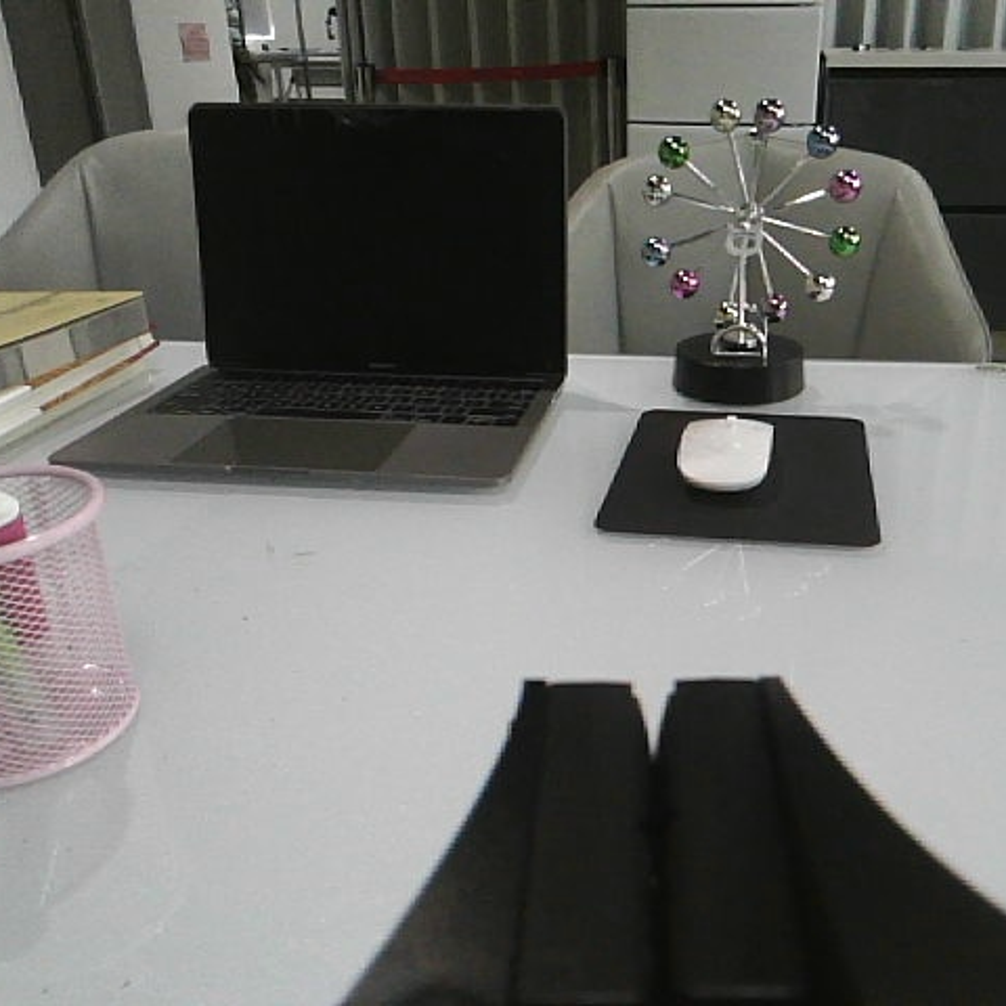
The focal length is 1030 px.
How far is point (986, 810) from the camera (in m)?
0.383
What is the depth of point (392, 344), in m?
0.837
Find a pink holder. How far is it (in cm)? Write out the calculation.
Position in the image: (53, 692)
Endpoints: (55, 468), (55, 770)
Size in the image = 770 - 468 = 302 px
Real size ≈ 12.2 cm
Depth = focal length * real size / size in the image = 1030 * 12.2 / 302 = 41.6 cm
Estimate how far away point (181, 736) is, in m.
0.425
